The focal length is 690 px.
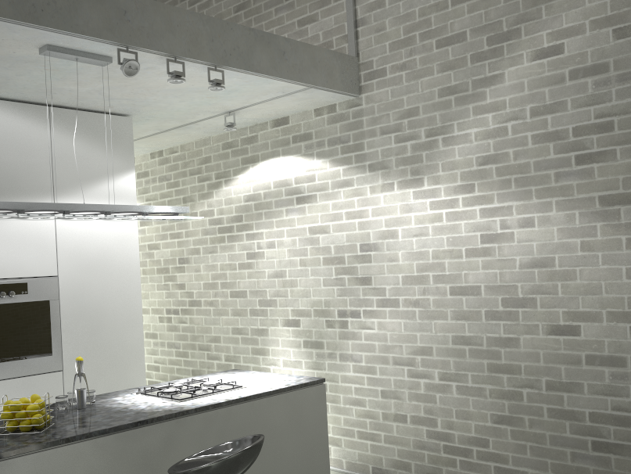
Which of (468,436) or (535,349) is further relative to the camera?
(468,436)

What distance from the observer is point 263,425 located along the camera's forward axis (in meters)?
3.97

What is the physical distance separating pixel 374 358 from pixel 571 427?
159 centimetres

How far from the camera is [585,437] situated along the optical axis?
167 inches

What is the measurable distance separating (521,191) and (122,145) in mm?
3112

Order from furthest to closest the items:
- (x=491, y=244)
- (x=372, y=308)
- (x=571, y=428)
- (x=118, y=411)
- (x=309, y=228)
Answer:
(x=309, y=228), (x=372, y=308), (x=491, y=244), (x=571, y=428), (x=118, y=411)

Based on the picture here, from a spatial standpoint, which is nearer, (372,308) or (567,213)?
(567,213)

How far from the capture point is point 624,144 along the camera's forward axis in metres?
4.08

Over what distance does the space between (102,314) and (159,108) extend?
5.49ft

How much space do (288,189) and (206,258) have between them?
131 cm

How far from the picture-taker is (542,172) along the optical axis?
4.43 meters

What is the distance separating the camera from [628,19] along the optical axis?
4069 millimetres

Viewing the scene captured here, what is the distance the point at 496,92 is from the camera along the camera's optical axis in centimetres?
465

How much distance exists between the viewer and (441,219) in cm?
495

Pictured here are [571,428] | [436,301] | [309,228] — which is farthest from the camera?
[309,228]

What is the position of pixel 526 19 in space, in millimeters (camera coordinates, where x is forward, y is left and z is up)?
(4501, -1355, 1392)

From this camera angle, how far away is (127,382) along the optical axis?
5.47 meters

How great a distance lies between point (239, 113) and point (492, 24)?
220cm

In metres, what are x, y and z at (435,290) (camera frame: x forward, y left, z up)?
(4.99, -0.86, -0.39)

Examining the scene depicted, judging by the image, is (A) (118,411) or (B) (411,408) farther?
(B) (411,408)

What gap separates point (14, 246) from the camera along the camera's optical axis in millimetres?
4904

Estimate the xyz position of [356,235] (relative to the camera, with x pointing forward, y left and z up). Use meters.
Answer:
(5.49, -0.32, 0.01)

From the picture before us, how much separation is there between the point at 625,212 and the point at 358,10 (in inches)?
102
